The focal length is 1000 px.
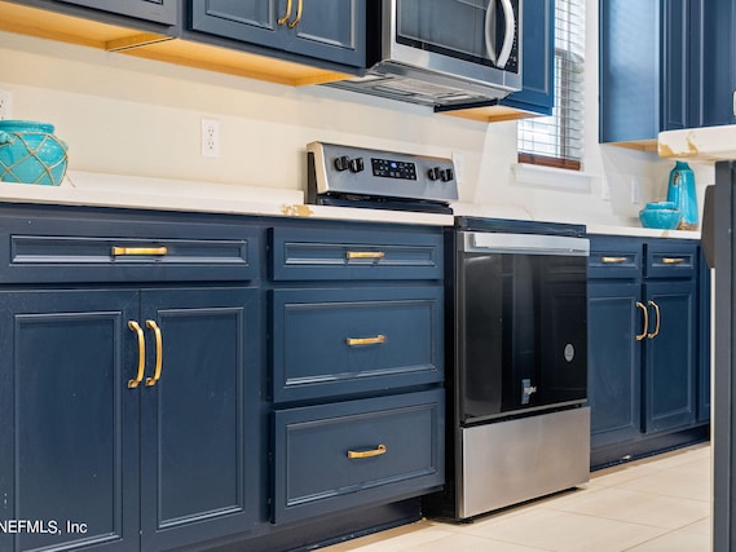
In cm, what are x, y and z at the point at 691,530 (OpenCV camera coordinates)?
(94, 74, 292)

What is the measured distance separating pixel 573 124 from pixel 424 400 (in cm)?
218

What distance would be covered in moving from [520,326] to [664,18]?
219 centimetres

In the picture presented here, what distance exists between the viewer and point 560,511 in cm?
317

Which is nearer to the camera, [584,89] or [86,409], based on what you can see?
[86,409]

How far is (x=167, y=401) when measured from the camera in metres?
2.24

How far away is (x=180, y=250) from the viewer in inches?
89.6

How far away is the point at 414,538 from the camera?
2847mm

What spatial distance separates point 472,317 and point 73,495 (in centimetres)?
137

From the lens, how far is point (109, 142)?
2.73 meters

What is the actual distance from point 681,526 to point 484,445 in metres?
0.62

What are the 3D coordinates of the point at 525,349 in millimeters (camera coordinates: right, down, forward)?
(507, 237, 3212)

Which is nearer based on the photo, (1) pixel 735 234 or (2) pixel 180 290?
(1) pixel 735 234

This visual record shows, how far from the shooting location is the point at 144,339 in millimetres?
2185

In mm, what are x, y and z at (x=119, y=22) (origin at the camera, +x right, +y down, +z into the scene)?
(-597, -609, 2395)

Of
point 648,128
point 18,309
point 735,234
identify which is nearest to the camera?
point 735,234

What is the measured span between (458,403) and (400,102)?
1215 mm

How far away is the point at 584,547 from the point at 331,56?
5.14 feet

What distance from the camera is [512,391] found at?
314 cm

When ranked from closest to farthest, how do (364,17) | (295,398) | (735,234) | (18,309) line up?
(735,234)
(18,309)
(295,398)
(364,17)

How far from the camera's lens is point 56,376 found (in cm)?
203

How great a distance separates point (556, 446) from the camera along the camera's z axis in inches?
132

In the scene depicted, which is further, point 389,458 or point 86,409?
point 389,458
